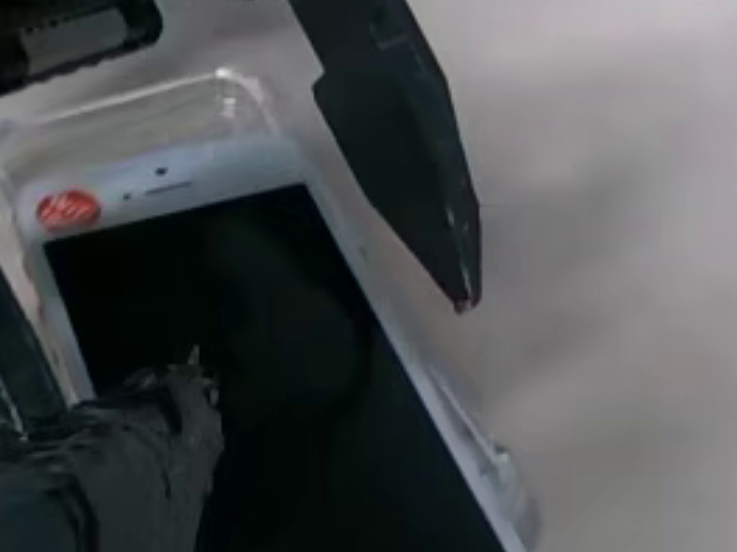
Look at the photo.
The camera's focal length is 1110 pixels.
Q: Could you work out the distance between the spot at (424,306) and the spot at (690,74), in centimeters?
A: 9.9
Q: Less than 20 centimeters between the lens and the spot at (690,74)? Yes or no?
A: no
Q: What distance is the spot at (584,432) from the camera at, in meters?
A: 0.194
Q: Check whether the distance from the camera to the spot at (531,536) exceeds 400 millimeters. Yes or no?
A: no
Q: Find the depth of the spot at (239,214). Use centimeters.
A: 21.9
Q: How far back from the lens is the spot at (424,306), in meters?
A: 0.213
